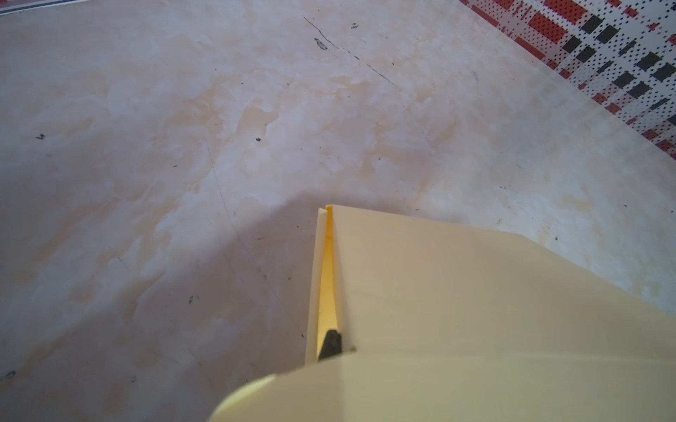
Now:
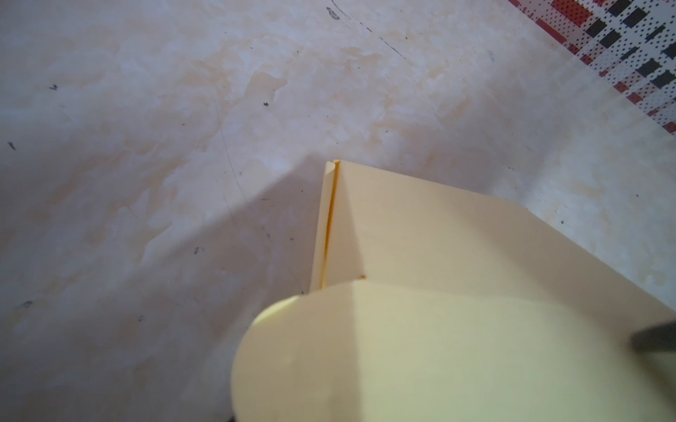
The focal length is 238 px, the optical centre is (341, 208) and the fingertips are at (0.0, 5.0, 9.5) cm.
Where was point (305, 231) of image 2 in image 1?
[303, 270]
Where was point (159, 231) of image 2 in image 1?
[151, 281]
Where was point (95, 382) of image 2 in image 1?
out of view
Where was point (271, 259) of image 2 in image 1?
[269, 302]
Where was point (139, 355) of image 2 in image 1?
[132, 421]
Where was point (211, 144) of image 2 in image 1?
[203, 185]
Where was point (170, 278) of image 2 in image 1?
[163, 332]
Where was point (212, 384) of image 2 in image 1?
out of view
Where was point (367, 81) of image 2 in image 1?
[357, 109]
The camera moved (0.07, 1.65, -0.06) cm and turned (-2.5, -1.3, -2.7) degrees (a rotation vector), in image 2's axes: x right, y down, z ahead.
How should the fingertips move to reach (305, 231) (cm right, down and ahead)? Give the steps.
Match in image 1: (303, 270)
Lens distortion: small, but non-square pixels can throw off triangulation
Estimated depth: about 17.2 cm
Right of the camera = (x - centre x) * depth / focal length = (305 - 341) * 17.2 / 238 = -2.6 cm
Down from the camera = (y - centre y) * depth / focal length = (231 - 208) * 17.2 / 238 = 1.7 cm
Offset = (right, down, depth) - fingertips = (-2.6, 1.7, 17.2) - (0.0, 5.0, 9.5) = (-2.6, -3.3, 7.7) cm
If I closed now, would that point be between the fingertips? no
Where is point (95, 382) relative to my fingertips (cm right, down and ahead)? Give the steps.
Match in image 1: out of view, so can't triangulate
Estimated depth: about 11.6 cm
Right of the camera: about -12.1 cm
Down from the camera: about 8.0 cm
Offset = (right, down, depth) - fingertips = (-12.1, 8.0, 11.6) - (0.0, 5.0, 9.5) = (-12.1, 3.0, 2.1) cm
If I closed now, would that point be between the fingertips? no
